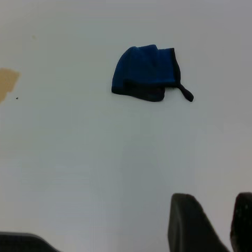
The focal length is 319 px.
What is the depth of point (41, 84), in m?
0.622
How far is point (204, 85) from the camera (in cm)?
60.6
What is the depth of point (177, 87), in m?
0.604
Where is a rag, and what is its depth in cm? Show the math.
Pixel: (144, 73)
Endpoints: (114, 73), (180, 73)
Size in the image = 180 − 114 = 66 px
Actual size ≈ 12.7 cm
Distance = focal length × actual size / size in the image = 319 × 12.7 / 66 = 61.4 cm
